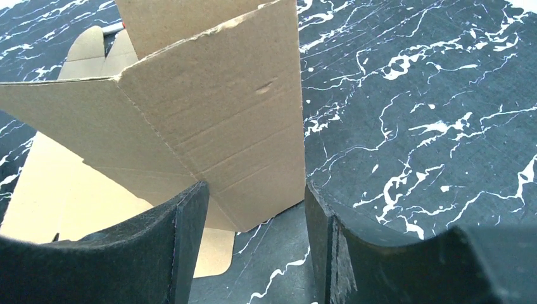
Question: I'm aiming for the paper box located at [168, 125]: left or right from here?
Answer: left

